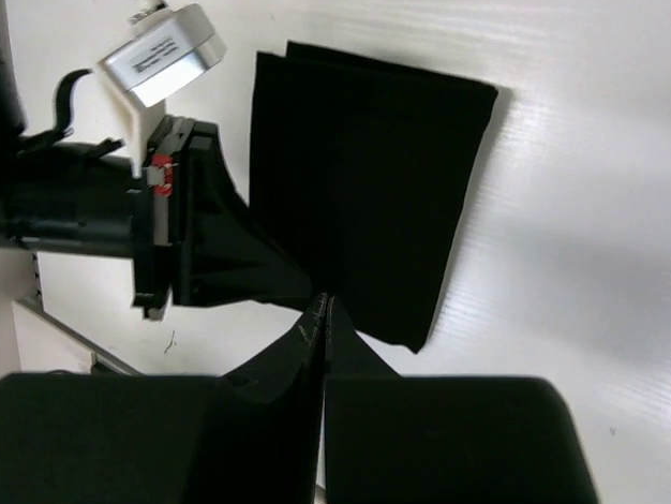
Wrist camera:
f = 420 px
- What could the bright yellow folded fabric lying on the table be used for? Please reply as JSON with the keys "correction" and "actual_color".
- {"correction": "The folded fabric on the table is not yellow.", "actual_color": "black"}
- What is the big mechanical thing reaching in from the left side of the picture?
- a robot arm with a gripper
- How far is the clothing at (367, 190) located from point (572, 397)? A rough figure will do. Write numbers in words.
- One hundred ninety-seven millimetres
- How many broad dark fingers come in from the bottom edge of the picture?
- two
